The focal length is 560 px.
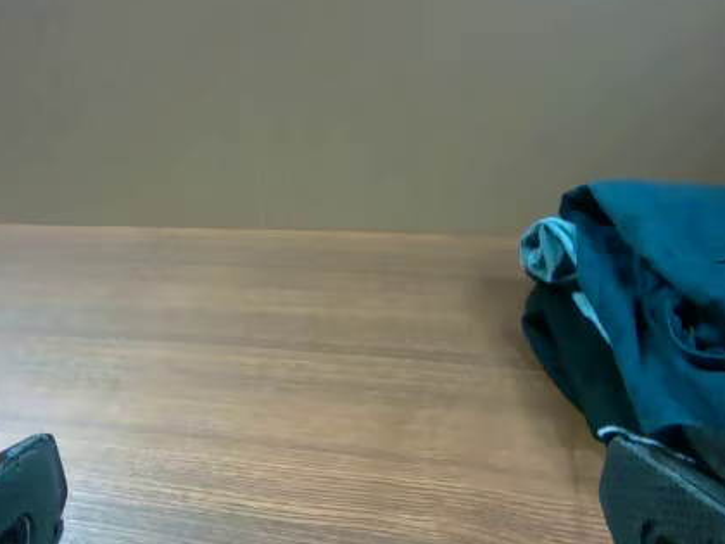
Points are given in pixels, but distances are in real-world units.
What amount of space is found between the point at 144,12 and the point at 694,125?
0.549 m

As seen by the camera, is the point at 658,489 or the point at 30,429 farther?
the point at 30,429

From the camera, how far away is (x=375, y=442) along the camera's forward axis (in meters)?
0.351

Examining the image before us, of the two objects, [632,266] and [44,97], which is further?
[44,97]

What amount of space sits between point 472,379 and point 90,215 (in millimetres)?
514

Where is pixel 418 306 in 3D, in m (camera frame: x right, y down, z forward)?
(0.048, 0.030, 0.491)

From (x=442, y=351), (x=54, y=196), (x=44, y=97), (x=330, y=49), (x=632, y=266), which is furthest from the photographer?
(x=54, y=196)

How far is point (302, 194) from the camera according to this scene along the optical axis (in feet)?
2.047

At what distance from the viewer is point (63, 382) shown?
1.353 feet

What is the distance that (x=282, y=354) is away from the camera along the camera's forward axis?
435 millimetres

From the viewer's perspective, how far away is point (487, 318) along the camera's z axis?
1.542 ft

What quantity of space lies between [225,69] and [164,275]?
219 millimetres

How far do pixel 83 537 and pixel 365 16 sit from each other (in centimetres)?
47.2

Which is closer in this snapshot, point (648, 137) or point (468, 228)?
point (648, 137)

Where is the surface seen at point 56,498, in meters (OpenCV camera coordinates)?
(-0.051, 0.037, 0.091)

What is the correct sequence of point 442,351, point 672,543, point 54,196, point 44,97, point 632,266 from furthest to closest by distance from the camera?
point 54,196
point 44,97
point 442,351
point 632,266
point 672,543

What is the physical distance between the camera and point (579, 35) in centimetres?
51.0

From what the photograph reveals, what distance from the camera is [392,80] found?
0.551 metres

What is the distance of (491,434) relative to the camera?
354 millimetres

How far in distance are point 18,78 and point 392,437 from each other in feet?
1.862

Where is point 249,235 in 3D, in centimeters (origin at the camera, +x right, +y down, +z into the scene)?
(-12.9, -4.2, 63.6)

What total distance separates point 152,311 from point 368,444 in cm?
25.2

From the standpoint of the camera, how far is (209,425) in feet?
1.205
